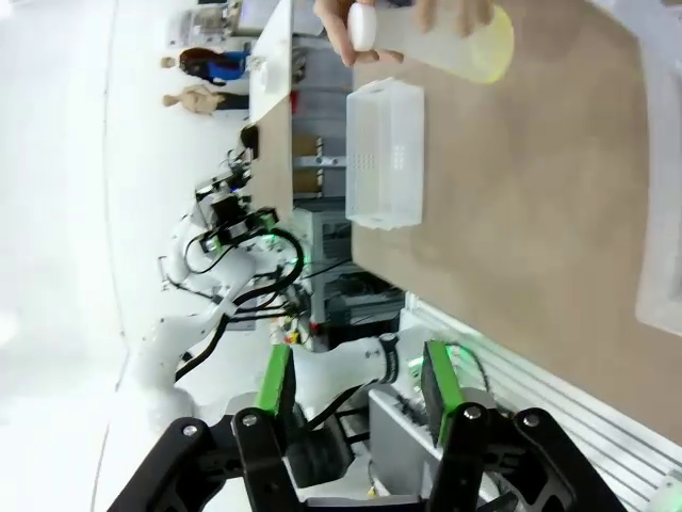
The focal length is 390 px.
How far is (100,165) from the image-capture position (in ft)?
10.464

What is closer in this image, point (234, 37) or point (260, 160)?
point (260, 160)

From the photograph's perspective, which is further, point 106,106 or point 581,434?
point 106,106

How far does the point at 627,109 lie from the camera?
12.70 inches

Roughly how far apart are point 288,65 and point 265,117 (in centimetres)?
60.1

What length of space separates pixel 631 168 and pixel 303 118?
299.3 cm

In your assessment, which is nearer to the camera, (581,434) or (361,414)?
(581,434)

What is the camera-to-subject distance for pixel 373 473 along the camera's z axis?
1.226 meters

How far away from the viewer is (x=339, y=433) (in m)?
2.393

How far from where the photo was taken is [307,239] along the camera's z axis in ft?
6.560

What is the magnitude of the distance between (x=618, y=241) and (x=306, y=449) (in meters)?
2.689

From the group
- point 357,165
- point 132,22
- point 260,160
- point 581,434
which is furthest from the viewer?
point 132,22

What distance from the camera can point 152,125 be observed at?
328.0 cm

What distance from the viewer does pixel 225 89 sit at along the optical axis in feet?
11.184

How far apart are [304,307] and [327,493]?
4.880 ft

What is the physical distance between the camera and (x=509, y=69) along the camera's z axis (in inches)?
18.78

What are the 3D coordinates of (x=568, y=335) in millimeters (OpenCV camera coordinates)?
(290, 95, 435)

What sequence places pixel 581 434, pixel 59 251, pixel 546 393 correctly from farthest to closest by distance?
pixel 59 251 > pixel 546 393 > pixel 581 434

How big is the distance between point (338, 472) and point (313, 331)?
115.9cm

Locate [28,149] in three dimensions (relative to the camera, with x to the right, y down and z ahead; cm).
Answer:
(-314.8, -111.6, 282.3)

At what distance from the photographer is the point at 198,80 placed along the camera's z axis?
3.305 m

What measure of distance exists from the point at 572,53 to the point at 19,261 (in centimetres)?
458.2

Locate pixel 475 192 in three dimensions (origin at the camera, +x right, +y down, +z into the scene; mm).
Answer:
(210, -110, 586)
